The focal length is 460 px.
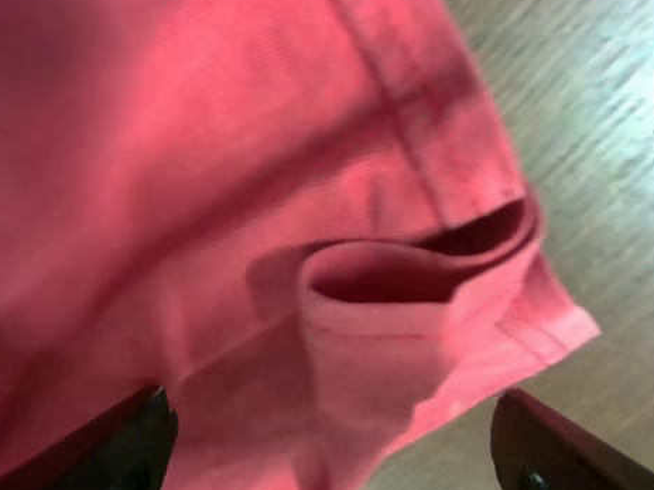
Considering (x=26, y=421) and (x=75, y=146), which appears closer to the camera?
(x=75, y=146)

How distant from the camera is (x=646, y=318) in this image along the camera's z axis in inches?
4.70

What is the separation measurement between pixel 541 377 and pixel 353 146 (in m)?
0.090

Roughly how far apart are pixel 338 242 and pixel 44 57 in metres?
0.059

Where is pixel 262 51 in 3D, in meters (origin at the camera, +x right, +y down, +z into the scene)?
(-0.011, -0.032, 0.077)

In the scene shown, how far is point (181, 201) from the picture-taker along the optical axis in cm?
9.1

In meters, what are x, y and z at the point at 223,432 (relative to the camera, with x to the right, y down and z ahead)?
(-0.026, 0.047, 0.114)

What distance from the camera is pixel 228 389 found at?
10.9 centimetres

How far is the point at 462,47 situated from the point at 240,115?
4.0 cm

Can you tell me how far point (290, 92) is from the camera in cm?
8.0

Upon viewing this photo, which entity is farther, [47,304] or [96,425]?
[47,304]

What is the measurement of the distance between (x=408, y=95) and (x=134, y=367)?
82mm

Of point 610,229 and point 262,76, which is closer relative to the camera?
point 262,76

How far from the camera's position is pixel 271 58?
0.077 metres

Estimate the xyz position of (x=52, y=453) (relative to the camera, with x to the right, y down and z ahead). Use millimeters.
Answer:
(-39, 29, 64)

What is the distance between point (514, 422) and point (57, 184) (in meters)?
0.098

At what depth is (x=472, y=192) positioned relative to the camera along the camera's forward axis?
3.07 inches

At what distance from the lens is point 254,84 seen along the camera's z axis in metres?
0.080

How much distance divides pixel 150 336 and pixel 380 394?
51 mm

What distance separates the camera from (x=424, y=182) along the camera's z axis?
3.08 inches

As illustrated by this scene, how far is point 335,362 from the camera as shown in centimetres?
8.5
